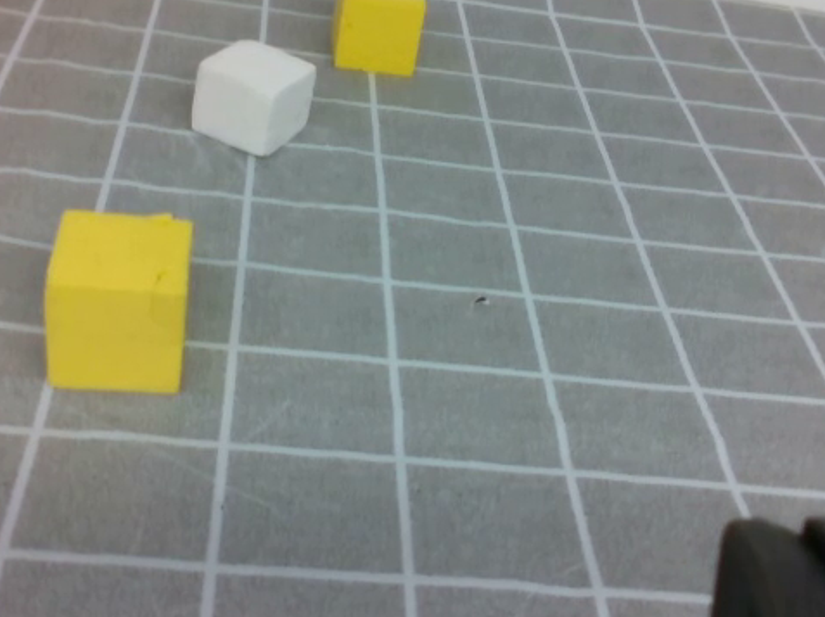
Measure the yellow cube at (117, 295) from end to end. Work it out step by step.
Real span ≈ 4.8 cm
Endpoints: (112, 388), (122, 214)
Apparent span = sqrt((122 - 112)^2 + (388 - 214)^2) = 174 px
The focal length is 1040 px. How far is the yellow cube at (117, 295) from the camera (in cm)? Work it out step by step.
Distance from the camera = focal length * real span / apparent span = 1040 * 4.8 / 174 = 28.7 cm
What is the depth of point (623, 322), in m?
0.355
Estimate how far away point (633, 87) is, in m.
0.496
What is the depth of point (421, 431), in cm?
30.0
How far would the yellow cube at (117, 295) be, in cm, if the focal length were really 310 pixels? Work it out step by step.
Distance from the camera = focal length * real span / apparent span = 310 * 4.8 / 174 = 8.6 cm
